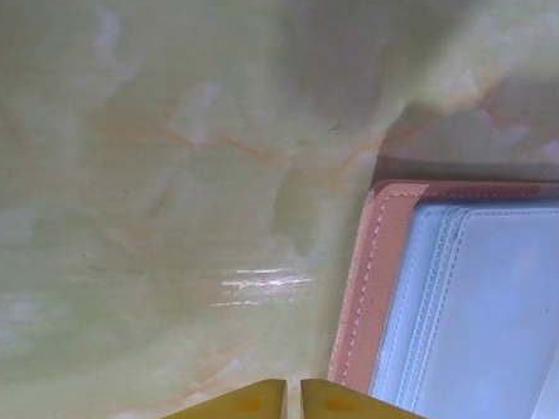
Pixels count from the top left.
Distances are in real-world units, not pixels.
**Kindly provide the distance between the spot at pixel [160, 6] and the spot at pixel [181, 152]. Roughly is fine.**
1 inch

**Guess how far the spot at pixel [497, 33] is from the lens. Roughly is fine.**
5 inches

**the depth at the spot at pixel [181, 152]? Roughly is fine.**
4 inches

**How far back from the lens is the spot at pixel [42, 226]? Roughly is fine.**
3 inches

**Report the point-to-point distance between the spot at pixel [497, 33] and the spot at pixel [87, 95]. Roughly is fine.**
4 inches

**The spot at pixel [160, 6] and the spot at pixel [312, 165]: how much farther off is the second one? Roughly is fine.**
1 inch

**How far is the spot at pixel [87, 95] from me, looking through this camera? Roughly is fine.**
3 inches

